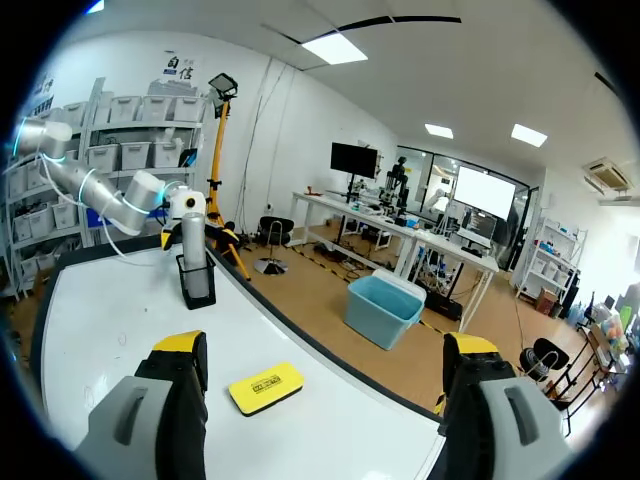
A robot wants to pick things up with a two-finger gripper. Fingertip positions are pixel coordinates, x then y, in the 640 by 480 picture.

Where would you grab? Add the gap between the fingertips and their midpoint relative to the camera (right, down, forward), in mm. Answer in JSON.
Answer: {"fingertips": [[242, 376], [282, 414]], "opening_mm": 89, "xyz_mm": [-94, 220, 240]}

